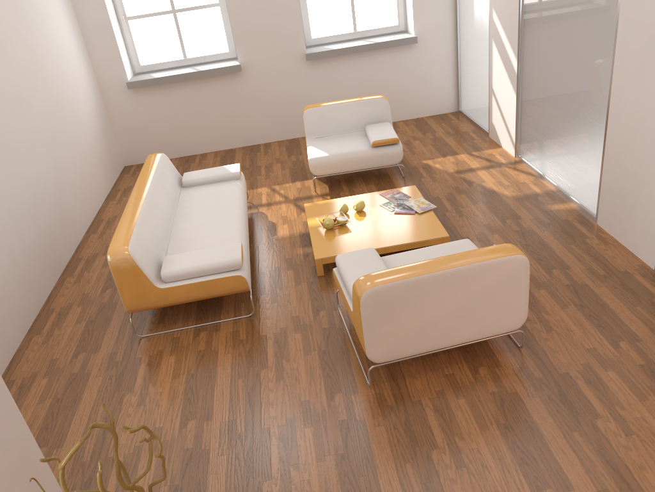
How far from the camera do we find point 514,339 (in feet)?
10.7

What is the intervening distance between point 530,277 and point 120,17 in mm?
5503

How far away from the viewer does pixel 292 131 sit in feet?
23.4

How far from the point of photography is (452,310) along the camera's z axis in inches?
115

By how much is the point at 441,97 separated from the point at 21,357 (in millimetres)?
5503

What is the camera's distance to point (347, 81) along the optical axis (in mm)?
6923

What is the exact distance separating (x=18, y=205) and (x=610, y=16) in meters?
4.37

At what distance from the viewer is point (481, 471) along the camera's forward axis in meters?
2.54

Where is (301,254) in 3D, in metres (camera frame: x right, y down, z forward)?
(-0.21, 0.06, 4.51)

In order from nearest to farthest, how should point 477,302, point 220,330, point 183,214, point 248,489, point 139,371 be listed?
point 248,489 → point 477,302 → point 139,371 → point 220,330 → point 183,214

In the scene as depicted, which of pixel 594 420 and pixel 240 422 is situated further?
pixel 240 422

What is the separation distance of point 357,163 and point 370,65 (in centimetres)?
201

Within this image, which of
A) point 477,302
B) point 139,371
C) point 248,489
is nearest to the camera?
point 248,489

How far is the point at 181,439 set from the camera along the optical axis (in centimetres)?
295

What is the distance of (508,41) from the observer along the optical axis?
534 centimetres

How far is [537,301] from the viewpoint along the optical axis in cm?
357

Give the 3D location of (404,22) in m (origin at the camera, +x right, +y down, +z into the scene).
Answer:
(0.95, -2.76, 7.02)

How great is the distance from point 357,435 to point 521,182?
3.20 m

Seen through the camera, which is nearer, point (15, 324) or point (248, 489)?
point (248, 489)

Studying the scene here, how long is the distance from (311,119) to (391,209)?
67.9 inches

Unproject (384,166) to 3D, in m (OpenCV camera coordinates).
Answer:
(0.55, -0.77, 5.47)

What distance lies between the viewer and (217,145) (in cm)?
710

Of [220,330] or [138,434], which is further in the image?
[220,330]
